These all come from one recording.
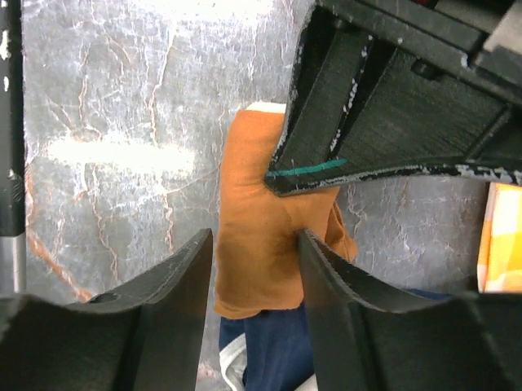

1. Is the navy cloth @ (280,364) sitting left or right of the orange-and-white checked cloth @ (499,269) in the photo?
left
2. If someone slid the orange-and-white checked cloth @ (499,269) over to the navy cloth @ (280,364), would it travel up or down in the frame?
down
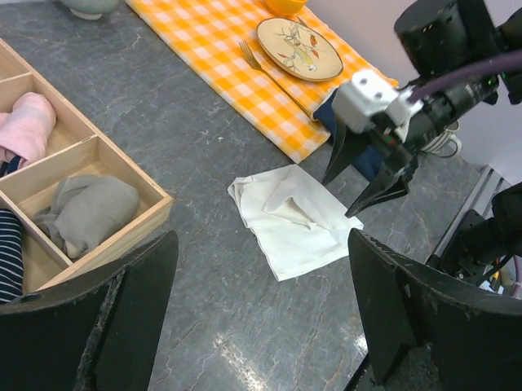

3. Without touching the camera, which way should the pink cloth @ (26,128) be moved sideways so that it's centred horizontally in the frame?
right
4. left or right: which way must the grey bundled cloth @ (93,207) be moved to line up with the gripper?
right
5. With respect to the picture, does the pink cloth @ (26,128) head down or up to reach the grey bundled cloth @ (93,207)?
down
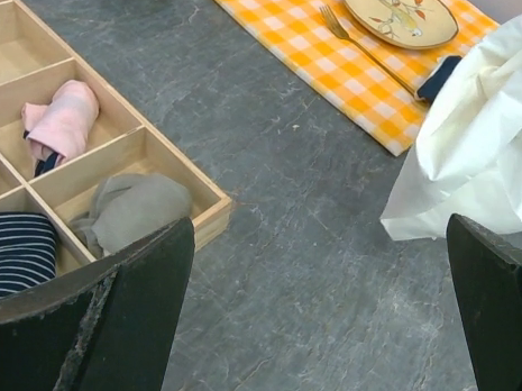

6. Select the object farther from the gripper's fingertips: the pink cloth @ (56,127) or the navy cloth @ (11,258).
pink cloth
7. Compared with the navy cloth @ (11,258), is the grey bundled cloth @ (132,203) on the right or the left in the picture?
right
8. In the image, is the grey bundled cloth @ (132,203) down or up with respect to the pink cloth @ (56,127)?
down
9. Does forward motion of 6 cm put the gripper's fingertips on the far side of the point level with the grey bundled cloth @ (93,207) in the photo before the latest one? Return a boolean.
false
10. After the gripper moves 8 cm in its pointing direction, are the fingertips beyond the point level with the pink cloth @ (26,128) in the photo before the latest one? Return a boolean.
false
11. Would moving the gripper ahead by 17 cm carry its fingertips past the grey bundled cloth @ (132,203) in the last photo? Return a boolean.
true
